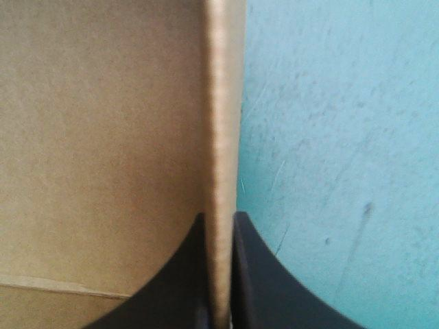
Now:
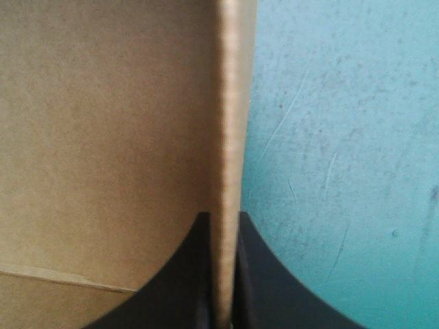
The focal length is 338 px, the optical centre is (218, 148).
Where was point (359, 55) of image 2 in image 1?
[315, 73]
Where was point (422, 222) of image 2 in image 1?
[354, 233]
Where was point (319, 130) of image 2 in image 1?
[272, 137]
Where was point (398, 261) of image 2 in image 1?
[328, 267]
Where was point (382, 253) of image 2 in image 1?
[314, 258]
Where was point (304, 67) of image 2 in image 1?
[264, 77]
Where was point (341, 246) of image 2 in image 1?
[278, 246]
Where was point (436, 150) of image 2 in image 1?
[374, 169]
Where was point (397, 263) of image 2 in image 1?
[327, 269]
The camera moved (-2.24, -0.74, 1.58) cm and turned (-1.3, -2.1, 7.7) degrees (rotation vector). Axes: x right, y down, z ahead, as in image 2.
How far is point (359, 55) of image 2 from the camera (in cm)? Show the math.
Same point in image 1: (315, 73)
Lens distortion: small
Without the rotation = (315, 73) rotated by (1.3, 2.1, -7.7) degrees = (317, 51)
Disparity in x = 317 - 359 = -42 px
Pixels from centre = 317 - 218 = 99 px
Depth = (focal length * move right - pixels from centre * move ahead) / disparity = (338 * (-2.24) - 99 * 1.58) / (-42) = (-757.12 - 156.42) / (-42) = -913.54 / (-42) = 21.8 cm
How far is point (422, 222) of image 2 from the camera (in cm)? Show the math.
Same point in image 1: (354, 233)
Lens distortion: small
Without the rotation = (354, 233) rotated by (1.3, 2.1, -7.7) degrees = (378, 206)
Disparity in x = 378 - 422 = -44 px
Pixels from centre = 378 - 218 = 160 px
Depth = (focal length * move right - pixels from centre * move ahead) / disparity = (338 * (-2.24) - 160 * 1.58) / (-44) = (-757.12 - 252.8) / (-44) = -1009.92 / (-44) = 23.0 cm
